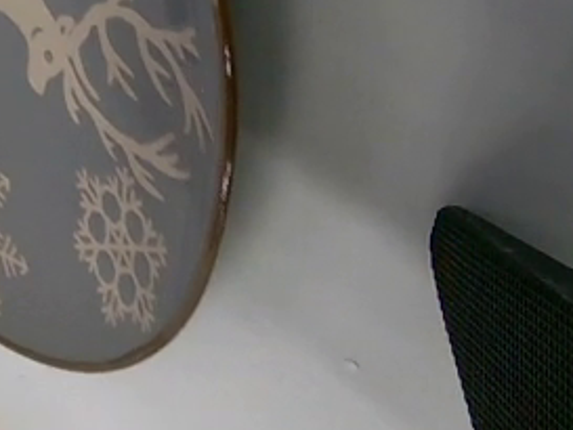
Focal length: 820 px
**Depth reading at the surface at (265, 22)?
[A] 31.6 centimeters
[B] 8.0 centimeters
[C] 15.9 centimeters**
[C]

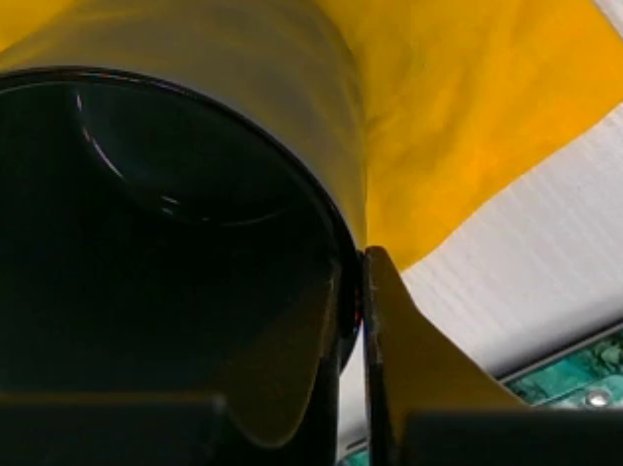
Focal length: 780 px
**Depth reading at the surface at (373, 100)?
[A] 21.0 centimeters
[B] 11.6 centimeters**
[A]

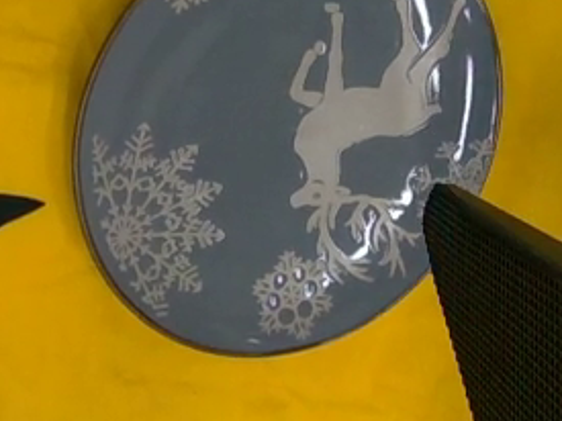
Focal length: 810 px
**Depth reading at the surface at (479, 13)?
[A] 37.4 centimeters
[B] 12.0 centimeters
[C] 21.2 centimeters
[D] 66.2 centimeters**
[A]

